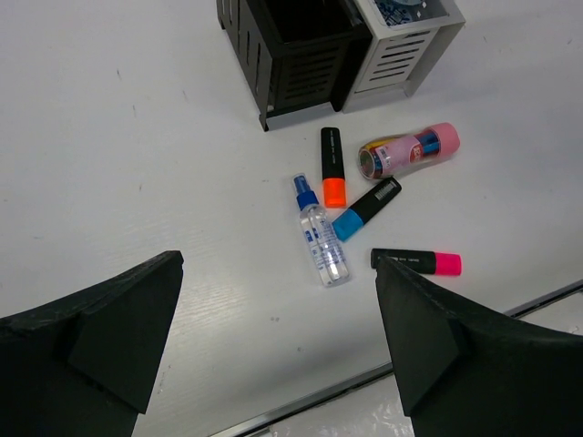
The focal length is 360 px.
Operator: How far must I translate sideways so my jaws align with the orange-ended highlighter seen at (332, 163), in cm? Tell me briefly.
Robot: Probably 5.4 cm right.
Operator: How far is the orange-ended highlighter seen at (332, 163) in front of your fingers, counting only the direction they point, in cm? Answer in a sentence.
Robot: The orange-ended highlighter seen at (332, 163) is 24.6 cm ahead.
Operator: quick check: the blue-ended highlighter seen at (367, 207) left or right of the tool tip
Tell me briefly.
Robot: Looks like right.
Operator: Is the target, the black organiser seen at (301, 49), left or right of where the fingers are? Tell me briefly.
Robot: Right, I think.
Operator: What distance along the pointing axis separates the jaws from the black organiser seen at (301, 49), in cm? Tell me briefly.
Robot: Roughly 25.4 cm.
